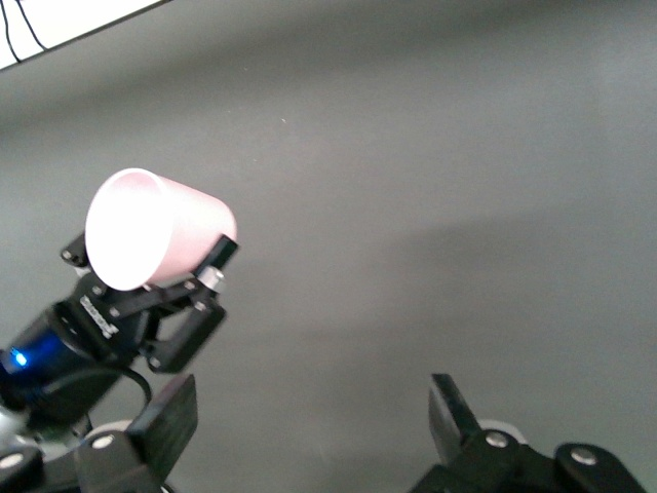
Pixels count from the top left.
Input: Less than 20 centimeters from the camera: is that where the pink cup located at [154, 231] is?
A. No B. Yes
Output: A.
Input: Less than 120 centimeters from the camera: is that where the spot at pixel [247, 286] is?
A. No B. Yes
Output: B.
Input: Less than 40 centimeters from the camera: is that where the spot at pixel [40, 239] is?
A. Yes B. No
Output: B.
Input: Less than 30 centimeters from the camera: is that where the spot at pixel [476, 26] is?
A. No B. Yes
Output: A.
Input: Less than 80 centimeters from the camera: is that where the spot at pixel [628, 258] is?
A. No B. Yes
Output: B.
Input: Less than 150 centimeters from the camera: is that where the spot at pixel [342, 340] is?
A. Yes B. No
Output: A.
